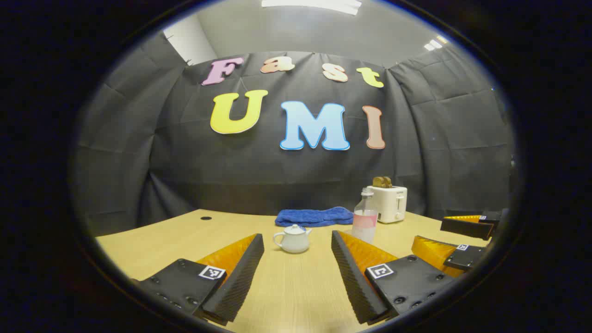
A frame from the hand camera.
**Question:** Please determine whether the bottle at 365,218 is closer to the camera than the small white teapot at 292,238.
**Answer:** Yes

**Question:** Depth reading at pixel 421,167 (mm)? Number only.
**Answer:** 771

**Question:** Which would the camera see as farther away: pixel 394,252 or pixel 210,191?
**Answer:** pixel 210,191

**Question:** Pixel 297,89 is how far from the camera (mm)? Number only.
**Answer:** 805

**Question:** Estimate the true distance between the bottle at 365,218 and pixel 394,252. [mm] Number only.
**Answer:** 178

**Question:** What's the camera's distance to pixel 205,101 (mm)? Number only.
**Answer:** 756

